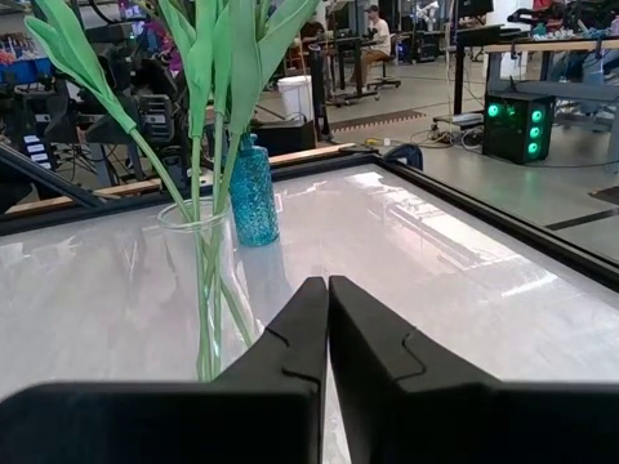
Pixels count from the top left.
- The table located at column 63, row 309 and the surface at column 445, row 143: which of them is farther from the lens?
- The surface at column 445, row 143 is more distant.
- Which is nearer to the camera, would you say: the surface at column 548, row 47 or the surface at column 437, row 160?
- Looks like the surface at column 548, row 47.
- Depth of the surface at column 108, row 352 from the viewer?
- Roughly 1.2 ft.
- From where this photo was taken, how far away is the surface at column 490, row 103?
- Somewhere near 12.0 ft.
- what depth is the surface at column 556, row 169 at
- The camera is 10.6 ft from the surface at column 556, row 169.
- Distance between the surface at column 253, row 351 and the table located at column 63, row 309 please
- ~1.5 ft
